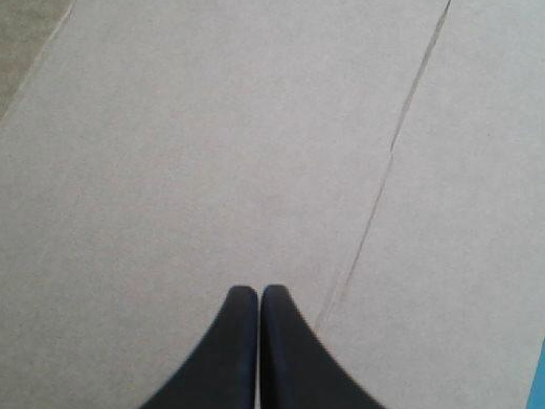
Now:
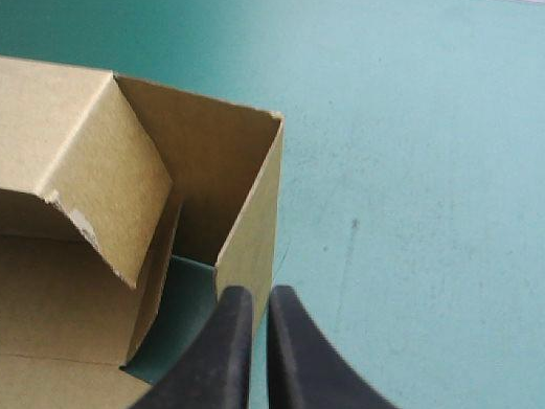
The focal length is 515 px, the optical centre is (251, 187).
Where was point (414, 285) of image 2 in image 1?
out of view
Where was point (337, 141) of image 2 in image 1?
out of view
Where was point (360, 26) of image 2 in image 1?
out of view
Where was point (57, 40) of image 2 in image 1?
out of view
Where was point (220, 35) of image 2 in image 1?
out of view
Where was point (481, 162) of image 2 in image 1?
out of view
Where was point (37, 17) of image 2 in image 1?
out of view
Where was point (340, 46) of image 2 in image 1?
out of view
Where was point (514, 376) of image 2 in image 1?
out of view
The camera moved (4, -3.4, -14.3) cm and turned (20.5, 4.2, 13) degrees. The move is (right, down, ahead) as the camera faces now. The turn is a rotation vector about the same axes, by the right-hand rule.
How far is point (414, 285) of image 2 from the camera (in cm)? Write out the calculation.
In image 1: out of view, so can't triangulate
Depth ~ 42.8 cm
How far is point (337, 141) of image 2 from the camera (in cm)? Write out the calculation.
In image 1: out of view, so can't triangulate
Depth ~ 51.2 cm
